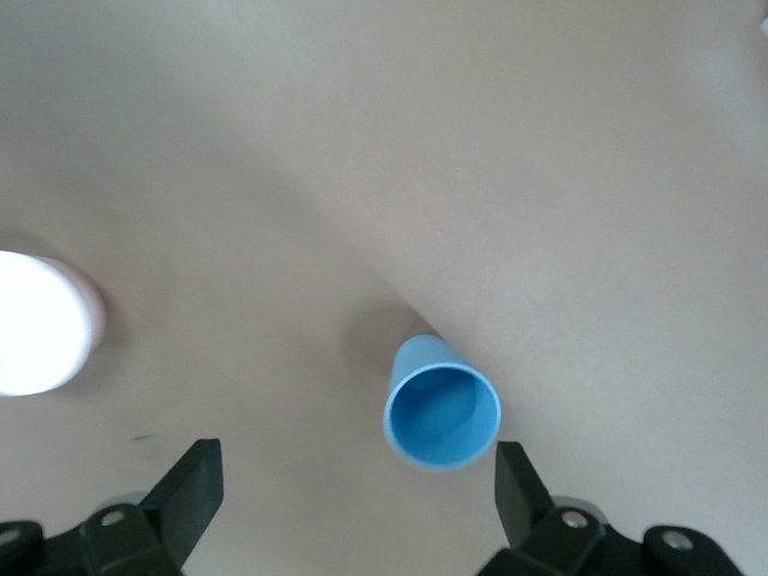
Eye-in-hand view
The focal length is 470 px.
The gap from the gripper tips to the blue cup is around 21.8 centimeters.
